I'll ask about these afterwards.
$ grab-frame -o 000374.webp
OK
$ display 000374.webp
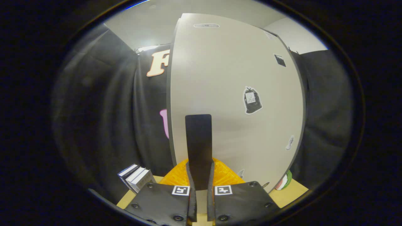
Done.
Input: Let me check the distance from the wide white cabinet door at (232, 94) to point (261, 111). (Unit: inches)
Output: About 2.6 inches.
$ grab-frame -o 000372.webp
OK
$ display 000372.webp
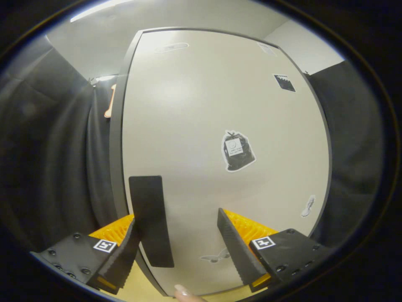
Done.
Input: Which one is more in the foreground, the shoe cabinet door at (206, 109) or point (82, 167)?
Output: The shoe cabinet door at (206, 109).
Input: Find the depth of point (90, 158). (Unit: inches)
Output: About 24.1 inches.
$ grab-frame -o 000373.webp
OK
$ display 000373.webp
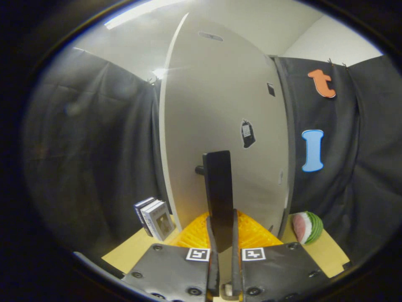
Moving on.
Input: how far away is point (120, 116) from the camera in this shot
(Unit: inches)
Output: About 33.9 inches.
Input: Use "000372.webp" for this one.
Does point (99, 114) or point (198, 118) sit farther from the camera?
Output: Point (99, 114).
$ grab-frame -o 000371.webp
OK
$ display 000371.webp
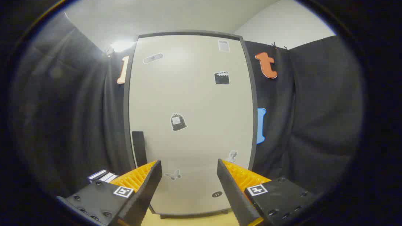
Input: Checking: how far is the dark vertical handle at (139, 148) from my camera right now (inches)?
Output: About 9.5 inches.
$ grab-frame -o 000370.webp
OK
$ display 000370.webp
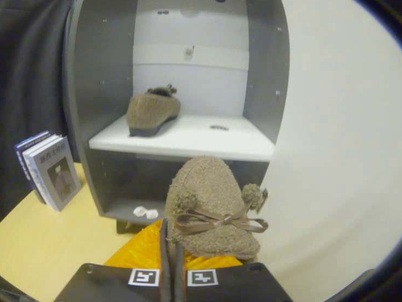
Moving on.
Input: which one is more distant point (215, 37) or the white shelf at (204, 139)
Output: Point (215, 37).
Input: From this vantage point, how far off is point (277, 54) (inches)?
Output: About 10.8 inches.
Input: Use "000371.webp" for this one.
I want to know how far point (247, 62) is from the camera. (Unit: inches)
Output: About 12.7 inches.
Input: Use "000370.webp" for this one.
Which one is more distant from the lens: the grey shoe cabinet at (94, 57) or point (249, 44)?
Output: Point (249, 44).
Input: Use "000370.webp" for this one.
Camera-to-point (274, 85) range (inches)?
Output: About 12.3 inches.
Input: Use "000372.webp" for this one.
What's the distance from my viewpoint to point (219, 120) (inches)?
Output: About 6.7 inches.
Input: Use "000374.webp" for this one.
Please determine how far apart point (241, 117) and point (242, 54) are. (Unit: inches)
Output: About 5.8 inches.
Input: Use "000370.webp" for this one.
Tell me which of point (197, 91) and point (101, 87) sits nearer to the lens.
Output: Point (101, 87).
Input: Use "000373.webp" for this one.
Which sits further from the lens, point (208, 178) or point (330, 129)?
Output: Point (330, 129).
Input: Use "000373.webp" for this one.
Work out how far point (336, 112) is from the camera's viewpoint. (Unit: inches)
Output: About 21.1 inches.
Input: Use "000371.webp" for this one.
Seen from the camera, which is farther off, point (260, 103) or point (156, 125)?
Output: Point (260, 103).
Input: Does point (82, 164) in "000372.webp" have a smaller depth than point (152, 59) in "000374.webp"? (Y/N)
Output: Y.
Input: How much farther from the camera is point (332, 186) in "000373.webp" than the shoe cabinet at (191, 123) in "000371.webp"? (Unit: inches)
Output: 11.3 inches.
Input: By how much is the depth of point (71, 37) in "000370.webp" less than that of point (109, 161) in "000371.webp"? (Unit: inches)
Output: 21.0 inches.
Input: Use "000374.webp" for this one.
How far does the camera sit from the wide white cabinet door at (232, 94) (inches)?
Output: About 6.4 inches.
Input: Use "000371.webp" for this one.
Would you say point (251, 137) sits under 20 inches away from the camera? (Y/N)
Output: Y.
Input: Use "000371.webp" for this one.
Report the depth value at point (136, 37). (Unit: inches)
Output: About 10.4 inches.
